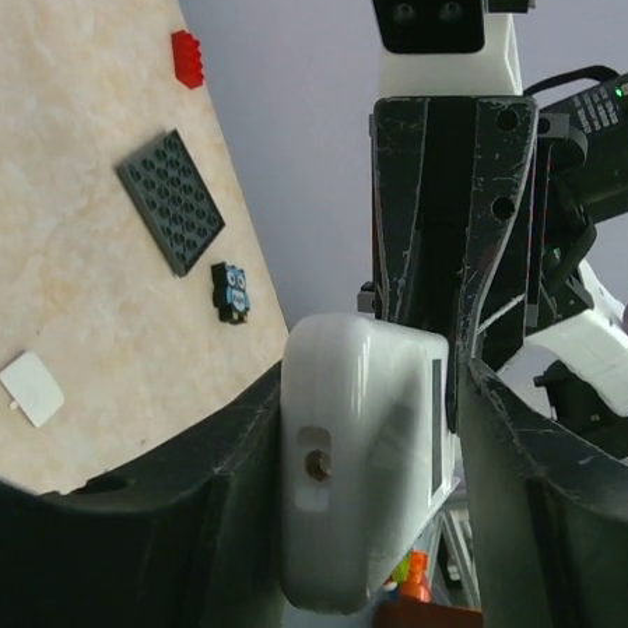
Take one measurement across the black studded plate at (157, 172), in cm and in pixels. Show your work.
Real span: about 12.9 cm
Opposite edges: (144, 147), (203, 252)
Span in the image = sqrt((203 - 144)^2 + (252 - 147)^2) = 120 px
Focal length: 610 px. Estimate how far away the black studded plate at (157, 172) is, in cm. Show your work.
Distance = focal length * real span / span in the image = 610 * 12.9 / 120 = 65.6 cm
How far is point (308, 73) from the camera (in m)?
0.85
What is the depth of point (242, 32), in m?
0.85
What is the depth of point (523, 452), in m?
0.09
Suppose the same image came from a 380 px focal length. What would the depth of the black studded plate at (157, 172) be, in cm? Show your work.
Distance = focal length * real span / span in the image = 380 * 12.9 / 120 = 40.9 cm
